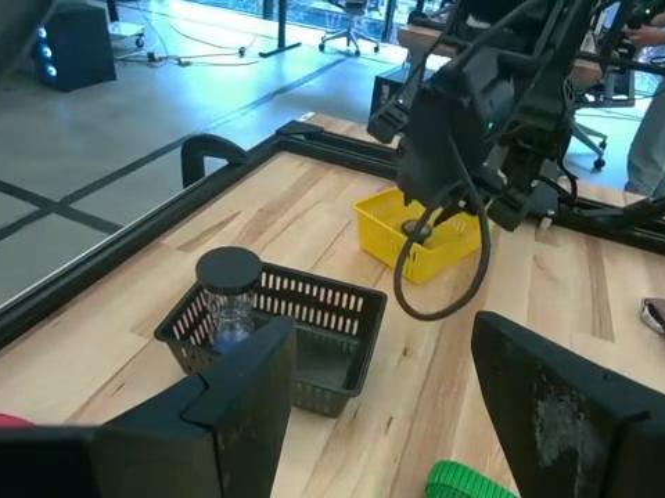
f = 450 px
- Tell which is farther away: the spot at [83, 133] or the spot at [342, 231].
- the spot at [83, 133]
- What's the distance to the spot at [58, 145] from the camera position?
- 254.9 cm
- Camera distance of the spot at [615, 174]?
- 280.1 cm
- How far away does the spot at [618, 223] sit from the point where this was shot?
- 58.8 cm
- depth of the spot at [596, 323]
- 45.6 cm
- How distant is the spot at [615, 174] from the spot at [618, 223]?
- 267.5 cm
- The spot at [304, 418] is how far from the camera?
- 34.1 cm
